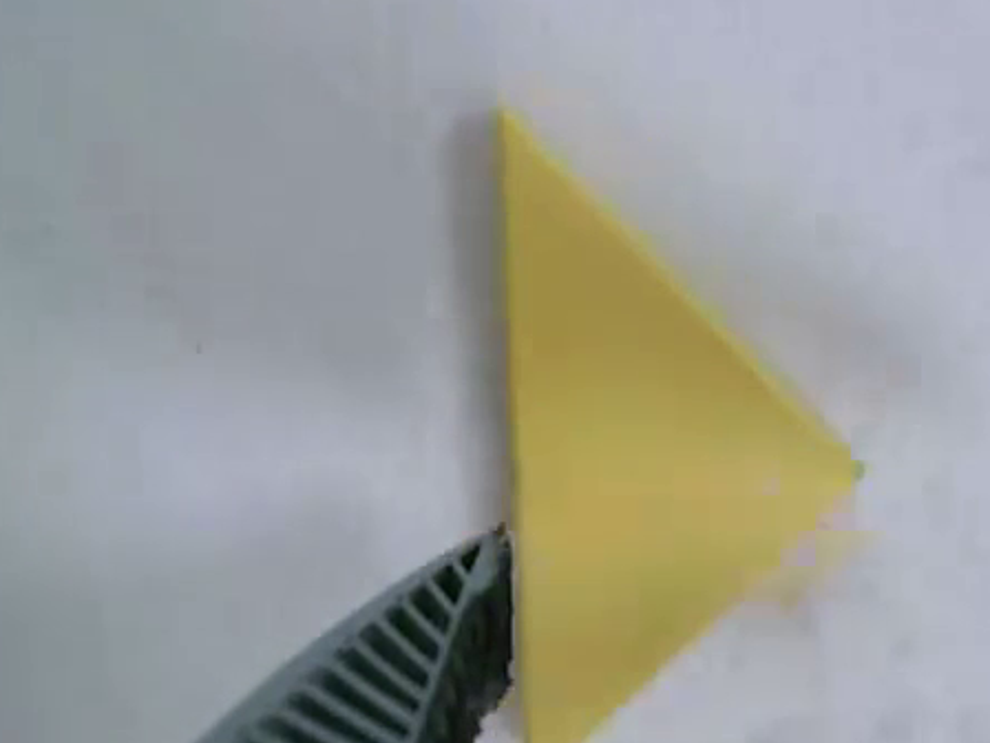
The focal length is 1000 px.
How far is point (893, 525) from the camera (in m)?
0.147
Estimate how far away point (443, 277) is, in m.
0.139
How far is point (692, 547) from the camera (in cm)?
14.6
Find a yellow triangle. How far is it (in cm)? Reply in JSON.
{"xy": [672, 476], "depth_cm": 14.3}
